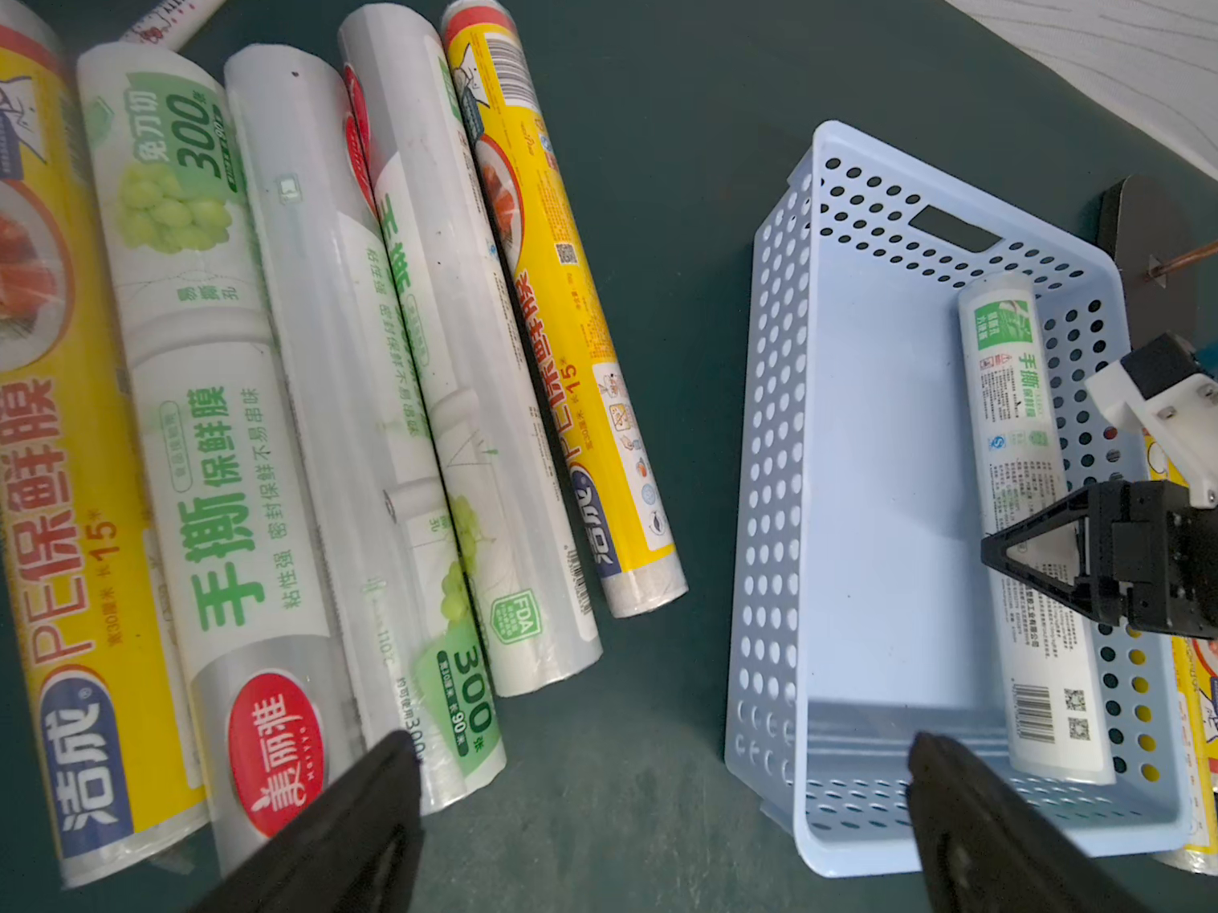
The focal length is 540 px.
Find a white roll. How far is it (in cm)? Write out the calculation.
Pixel: (389, 541)
Edges: (274, 46), (448, 803)
Size in pixels = √((448 − 274)² + (803 − 46)²) = 777 px
Physical size ≈ 29.4 cm
Distance = focal length × physical size ÷ size in pixels = 540 × 29.4 ÷ 777 = 20.4 cm
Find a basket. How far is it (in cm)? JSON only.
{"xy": [865, 631], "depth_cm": 33.2}
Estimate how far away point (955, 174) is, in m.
0.449
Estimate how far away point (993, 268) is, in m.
0.380
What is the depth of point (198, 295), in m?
0.198
